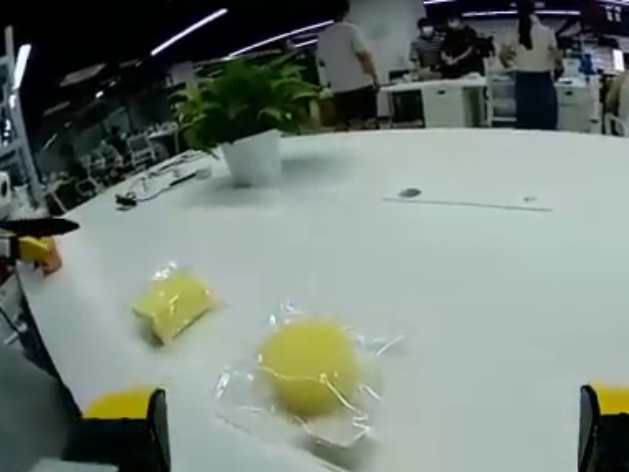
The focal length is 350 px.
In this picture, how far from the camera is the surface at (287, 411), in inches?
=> Depth: 10.3 in.
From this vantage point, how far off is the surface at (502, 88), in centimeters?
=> I'd say 244.2 cm.
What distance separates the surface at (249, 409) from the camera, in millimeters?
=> It's 271 mm away.
